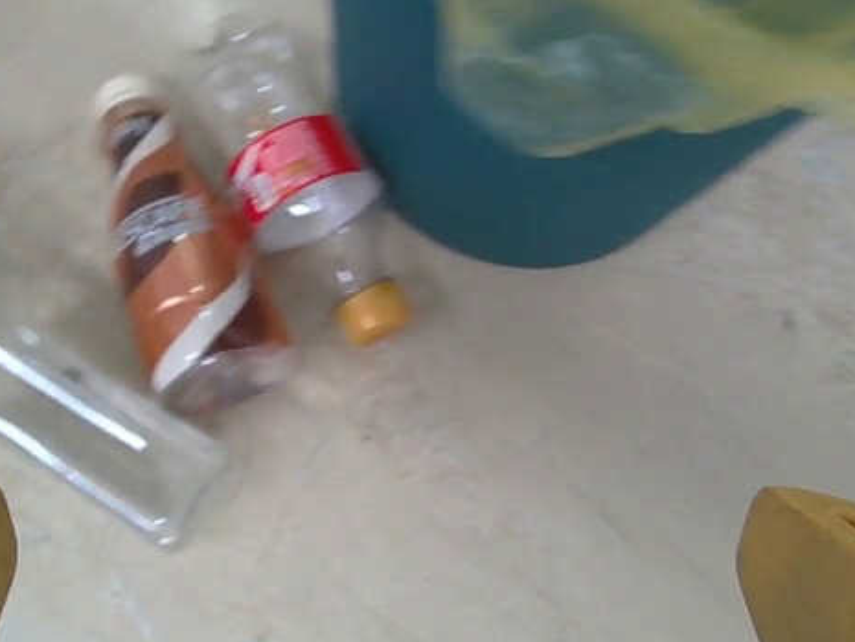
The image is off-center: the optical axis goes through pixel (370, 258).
1. Please state where the brown bottle is relative to the camera as three numbers (x, y, z) in inches, using axes x right, y up, z backward.
(-2.3, -1.0, -10.6)
